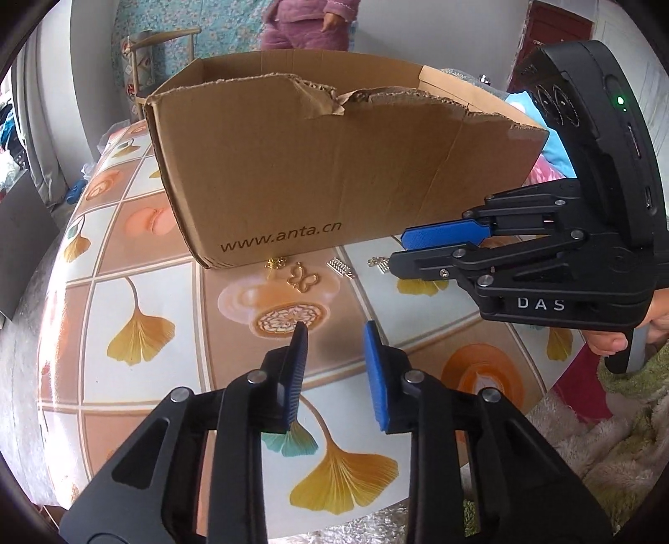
Operator: How far does the camera sit from the surface at <463, 401>?
Robot: 0.069 m.
Operator: So which is further, the surface at <494, 230> or the surface at <192, 158>?
Robot: The surface at <494, 230>.
Operator: How far into the scene is the surface at <289, 404>, counting from the camera?
Robot: 0.072 m.
Operator: Give the depth of the surface at <290, 86> relative to the camera.
Robot: 0.086 m.
Operator: How far away does the surface at <269, 243> sit from the point where this was shot?
Robot: 0.158 m.
Operator: Looking at this photo, what's the depth of the surface at <372, 176>?
Robot: 0.142 m.
Operator: Now find how far the surface at <290, 86> is from the surface at <494, 230>.
Robot: 0.136 m.
Operator: Please give distance of the surface at <372, 176> from the surface at <463, 401>.
Robot: 0.123 m.
